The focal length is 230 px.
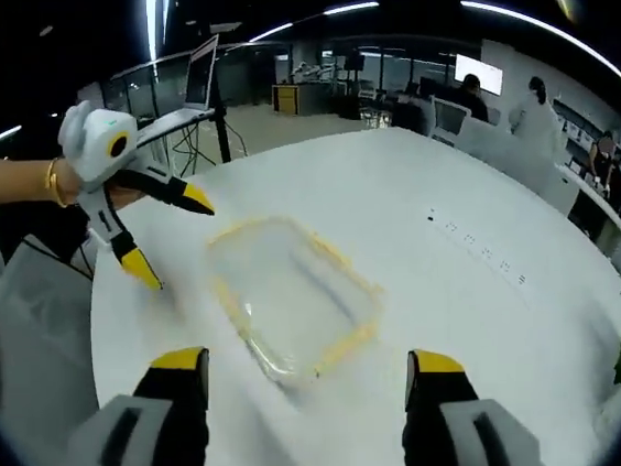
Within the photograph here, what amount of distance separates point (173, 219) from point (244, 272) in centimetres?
22.2

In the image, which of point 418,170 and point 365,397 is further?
point 418,170

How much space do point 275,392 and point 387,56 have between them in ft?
17.89

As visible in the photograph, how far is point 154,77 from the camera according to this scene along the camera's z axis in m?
3.44

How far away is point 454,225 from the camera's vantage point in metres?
0.38

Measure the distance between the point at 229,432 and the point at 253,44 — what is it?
6185mm

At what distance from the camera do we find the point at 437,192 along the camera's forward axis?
477mm

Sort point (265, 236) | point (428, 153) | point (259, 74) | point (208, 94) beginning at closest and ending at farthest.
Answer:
point (265, 236), point (208, 94), point (428, 153), point (259, 74)

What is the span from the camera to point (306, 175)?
0.52m

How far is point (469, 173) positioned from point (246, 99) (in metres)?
5.60

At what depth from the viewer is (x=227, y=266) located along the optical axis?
0.30 meters

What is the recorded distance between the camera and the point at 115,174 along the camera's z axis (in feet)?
0.62

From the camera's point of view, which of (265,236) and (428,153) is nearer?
(265,236)

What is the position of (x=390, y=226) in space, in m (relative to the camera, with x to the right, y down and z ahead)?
(0.134, -0.012, 0.373)

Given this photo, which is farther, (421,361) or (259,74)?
(259,74)

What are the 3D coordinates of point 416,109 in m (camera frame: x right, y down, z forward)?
(2.009, -2.341, 3.604)

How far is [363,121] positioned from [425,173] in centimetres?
410.4

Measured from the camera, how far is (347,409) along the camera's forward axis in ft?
0.54

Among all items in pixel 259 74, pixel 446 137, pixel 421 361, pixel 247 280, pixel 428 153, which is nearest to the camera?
pixel 421 361

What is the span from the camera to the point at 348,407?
16.6 centimetres

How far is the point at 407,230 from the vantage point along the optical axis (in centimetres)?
36.4

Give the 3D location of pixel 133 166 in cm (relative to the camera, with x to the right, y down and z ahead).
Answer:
(-20.1, -7.8, 20.2)

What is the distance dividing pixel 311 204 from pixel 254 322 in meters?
0.25
